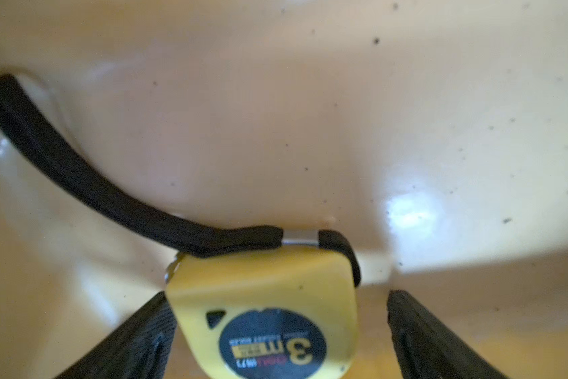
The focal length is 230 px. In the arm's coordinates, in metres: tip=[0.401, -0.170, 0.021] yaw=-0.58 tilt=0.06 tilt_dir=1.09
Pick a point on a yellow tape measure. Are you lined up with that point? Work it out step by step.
Yellow tape measure: pixel (266, 318)
Going straight down, the gripper lands at: (276, 307)
Error right in the image ≈ -0.003 m
Error up in the image ≈ 0.015 m (measured in the arm's xy plane; from this camera angle, the point appears below the landing spot)
Image right, in the arm's axes = (cos(yaw), sin(yaw)) = (cos(-0.58), sin(-0.58)) = (0.836, -0.548)
Image up, in the arm's axes = (-sin(yaw), cos(yaw)) = (0.548, 0.836)
Move = error right · image right + error up · image up = -0.003 · (0.836, -0.548) + 0.015 · (0.548, 0.836) = (0.006, 0.014) m
Target = tip + move = (0.401, -0.170) + (0.006, 0.014) = (0.407, -0.156) m
Length of the move = √(0.006² + 0.014²) = 0.015 m
Lined up (within 0.02 m)? 0.015 < 0.02, so yes
